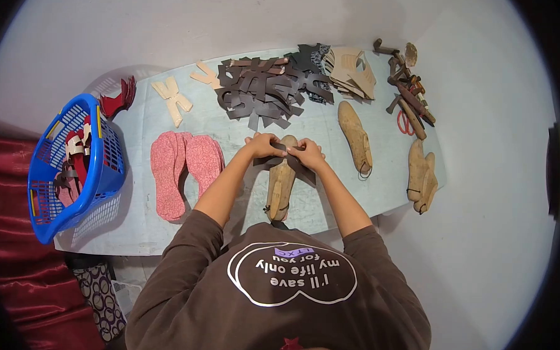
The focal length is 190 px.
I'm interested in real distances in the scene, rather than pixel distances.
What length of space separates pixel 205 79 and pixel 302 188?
51.1 centimetres

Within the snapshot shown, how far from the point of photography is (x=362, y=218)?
0.380m

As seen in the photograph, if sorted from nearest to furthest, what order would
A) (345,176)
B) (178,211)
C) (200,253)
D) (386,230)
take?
(200,253) → (178,211) → (345,176) → (386,230)

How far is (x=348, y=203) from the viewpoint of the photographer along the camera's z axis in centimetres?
39.7

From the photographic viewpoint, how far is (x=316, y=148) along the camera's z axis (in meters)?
0.519

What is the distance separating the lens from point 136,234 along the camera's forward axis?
19.56 inches

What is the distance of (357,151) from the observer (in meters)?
0.579

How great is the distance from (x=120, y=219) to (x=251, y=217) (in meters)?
0.484

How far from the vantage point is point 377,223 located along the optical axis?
1.365 meters

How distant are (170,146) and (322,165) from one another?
433mm

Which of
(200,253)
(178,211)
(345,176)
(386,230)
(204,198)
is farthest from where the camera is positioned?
(386,230)

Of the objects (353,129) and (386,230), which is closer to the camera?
(353,129)

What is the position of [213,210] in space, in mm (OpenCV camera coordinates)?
(-128, 68, 352)

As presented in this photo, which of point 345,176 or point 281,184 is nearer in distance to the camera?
point 281,184

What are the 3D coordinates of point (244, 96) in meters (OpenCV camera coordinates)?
(-0.115, -0.256, 0.588)

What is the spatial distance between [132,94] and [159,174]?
38.8cm

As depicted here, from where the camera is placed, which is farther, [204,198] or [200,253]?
[204,198]

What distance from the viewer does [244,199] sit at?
56.5 centimetres

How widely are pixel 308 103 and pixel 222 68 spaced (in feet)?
1.123

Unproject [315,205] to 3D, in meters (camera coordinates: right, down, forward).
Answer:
(0.109, 0.093, 0.580)

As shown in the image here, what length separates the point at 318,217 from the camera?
0.574 meters

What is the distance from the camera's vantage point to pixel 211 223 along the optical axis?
32.7cm

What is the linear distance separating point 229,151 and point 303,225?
1.056 feet
